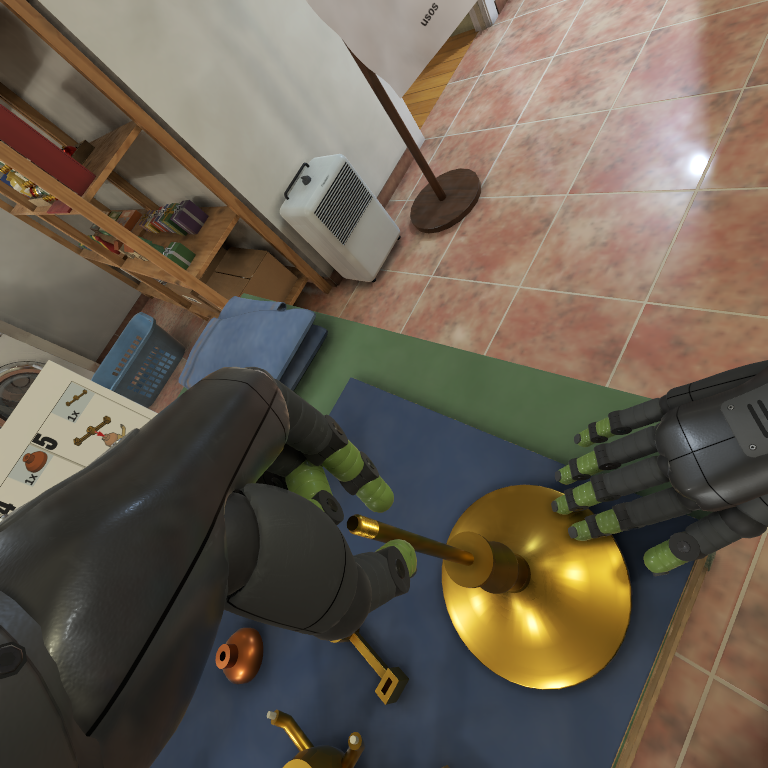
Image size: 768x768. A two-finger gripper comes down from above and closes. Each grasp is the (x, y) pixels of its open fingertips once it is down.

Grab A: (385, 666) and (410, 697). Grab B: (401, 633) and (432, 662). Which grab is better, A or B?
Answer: A

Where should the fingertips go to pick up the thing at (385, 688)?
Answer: [[381, 668], [410, 702]]

